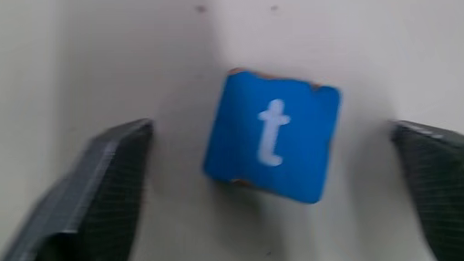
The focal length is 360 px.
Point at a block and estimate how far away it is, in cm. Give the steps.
Location: (273, 126)
Edges: (216, 120), (329, 147)
Apparent size = sqrt((329 - 216)^2 + (147 - 120)^2) = 116 px
Real size ≈ 2.9 cm
Distance = focal length * real size / apparent size = 360 * 2.9 / 116 = 9.0 cm
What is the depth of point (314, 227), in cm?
9.6
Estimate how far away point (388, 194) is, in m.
0.097
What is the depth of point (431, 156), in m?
0.080
